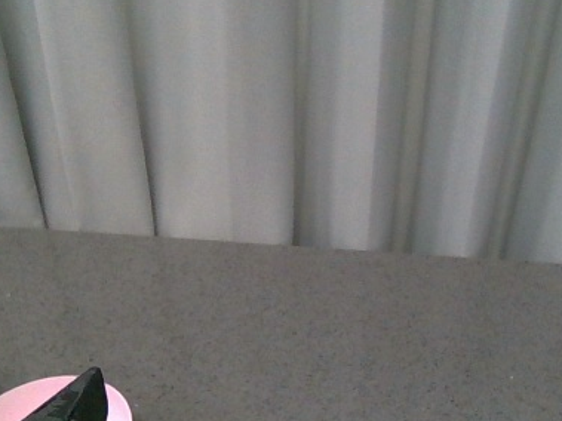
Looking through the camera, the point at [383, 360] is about 535 millimeters away.
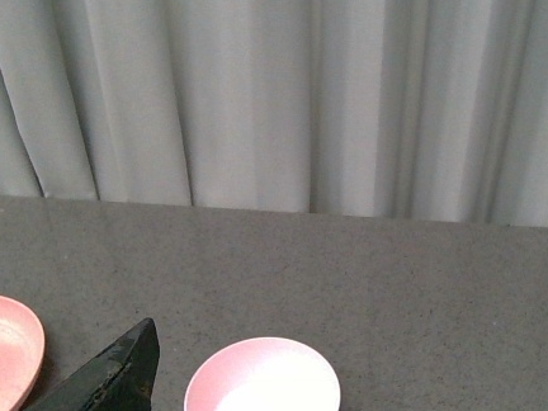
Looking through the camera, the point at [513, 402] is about 422 millimeters away.
